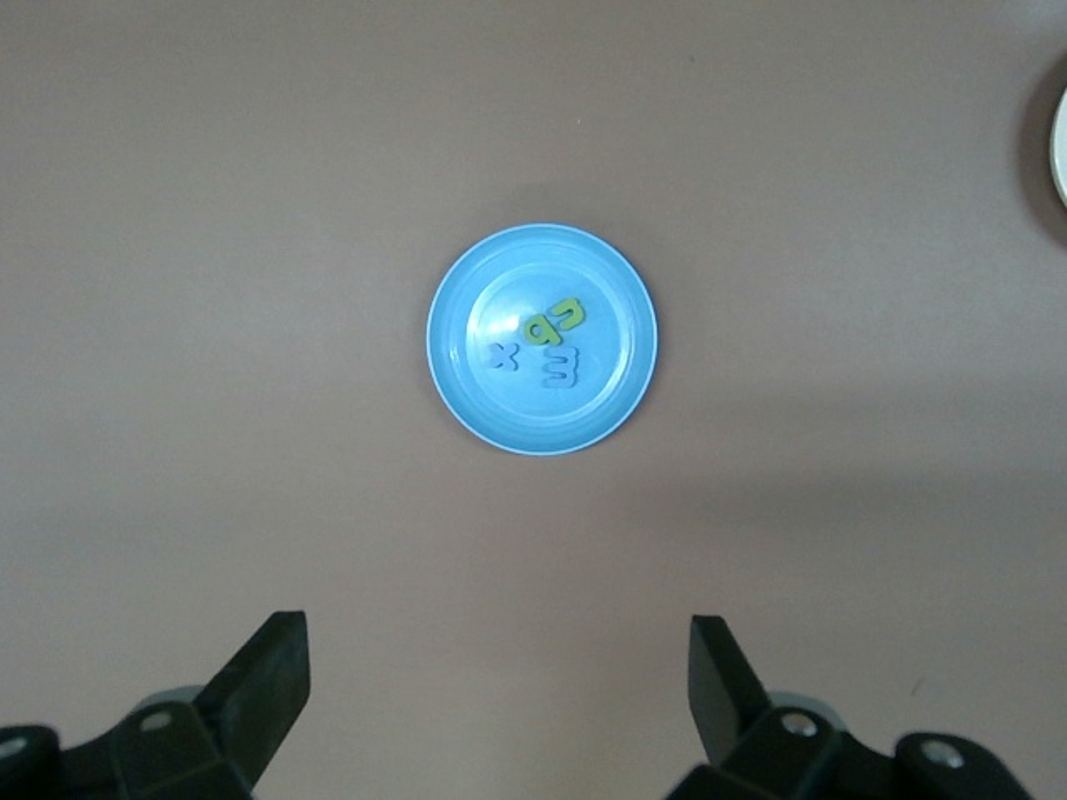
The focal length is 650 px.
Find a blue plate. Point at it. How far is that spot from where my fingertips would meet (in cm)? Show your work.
Where the fingertips would meet: at (498, 651), depth ≈ 16.4 cm
Blue plate: at (542, 317), depth ≈ 57.0 cm
Ahead = object depth − fingertip depth = 57.0 − 16.4 = 40.6 cm
Right of the fingertips ≈ 1.4 cm
Down from the fingertips ≈ -14.1 cm
Straight-line distance = √(ahead² + right² + down²) = √(40.6² + 1.4² + (-14.1)²) = 43.0 cm
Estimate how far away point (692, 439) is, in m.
0.581
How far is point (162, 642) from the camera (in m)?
0.623
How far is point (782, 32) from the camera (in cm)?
54.4
